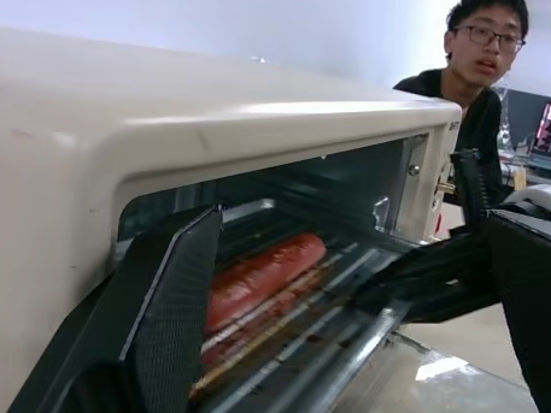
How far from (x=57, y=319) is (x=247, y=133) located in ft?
0.210

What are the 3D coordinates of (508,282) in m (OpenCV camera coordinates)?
(0.044, 0.014, 0.086)

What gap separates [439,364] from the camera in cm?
36.4

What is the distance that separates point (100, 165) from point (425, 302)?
0.691 ft

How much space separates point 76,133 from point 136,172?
0.013m

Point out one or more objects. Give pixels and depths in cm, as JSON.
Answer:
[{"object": "person", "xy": [482, 59], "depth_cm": 94.3}, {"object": "sausage", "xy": [264, 275], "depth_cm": 24.7}]

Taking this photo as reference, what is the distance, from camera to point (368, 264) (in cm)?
29.3

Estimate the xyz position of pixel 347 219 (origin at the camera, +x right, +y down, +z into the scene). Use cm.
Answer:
(5.6, 1.0, 36.3)

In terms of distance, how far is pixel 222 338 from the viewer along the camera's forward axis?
0.212 m

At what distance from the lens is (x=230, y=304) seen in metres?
0.227

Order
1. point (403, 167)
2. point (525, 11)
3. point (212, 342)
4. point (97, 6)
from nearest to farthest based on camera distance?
point (212, 342)
point (403, 167)
point (97, 6)
point (525, 11)

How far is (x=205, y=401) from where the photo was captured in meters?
0.173

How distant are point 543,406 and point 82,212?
0.084 meters

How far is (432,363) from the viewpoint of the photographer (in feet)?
1.196

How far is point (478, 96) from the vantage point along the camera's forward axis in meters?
0.982

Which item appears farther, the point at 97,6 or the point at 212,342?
the point at 97,6

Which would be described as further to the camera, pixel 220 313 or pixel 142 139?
pixel 220 313

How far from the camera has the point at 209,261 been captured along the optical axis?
10.0 centimetres
